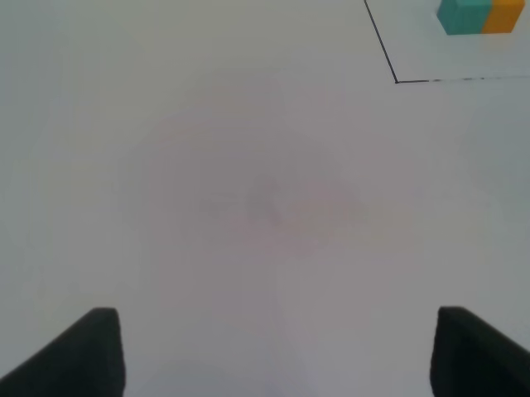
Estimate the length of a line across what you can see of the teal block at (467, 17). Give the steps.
Actual size ~ 5.1 cm
Opposite edges: (438, 17), (487, 17)
Size in the image = 487 - 438 = 49 px
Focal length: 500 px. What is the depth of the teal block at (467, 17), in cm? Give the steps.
Depth = focal length * actual size / size in the image = 500 * 5.1 / 49 = 52.0 cm
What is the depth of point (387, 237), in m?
0.397
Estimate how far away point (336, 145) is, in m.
0.452
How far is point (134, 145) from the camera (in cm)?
44.3
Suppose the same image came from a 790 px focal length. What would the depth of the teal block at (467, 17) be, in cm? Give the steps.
Depth = focal length * actual size / size in the image = 790 * 5.1 / 49 = 82.2 cm
